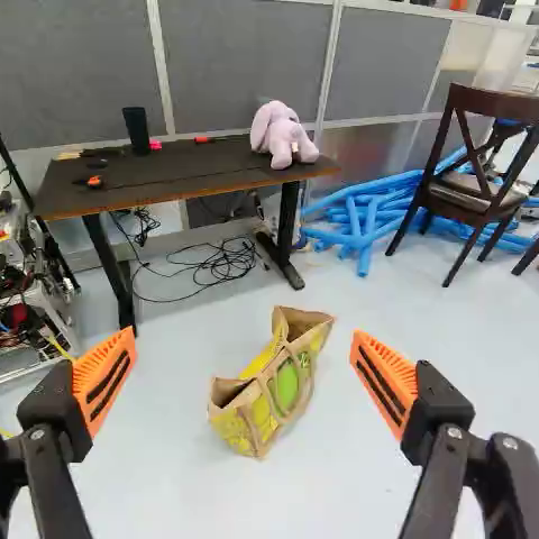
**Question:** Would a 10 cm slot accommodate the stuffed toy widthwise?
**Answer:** no

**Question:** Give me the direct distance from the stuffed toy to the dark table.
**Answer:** 43.3 cm

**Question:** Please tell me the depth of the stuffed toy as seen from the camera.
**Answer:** 98.3 cm

